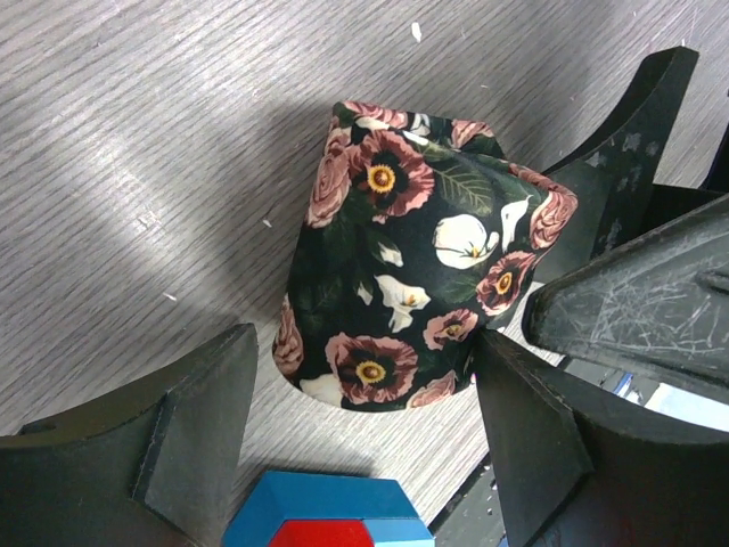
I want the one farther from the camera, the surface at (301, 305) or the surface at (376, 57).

The surface at (376, 57)

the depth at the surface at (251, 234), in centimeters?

Approximately 14.7 centimeters

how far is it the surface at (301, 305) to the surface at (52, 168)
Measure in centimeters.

Approximately 6.7 centimeters

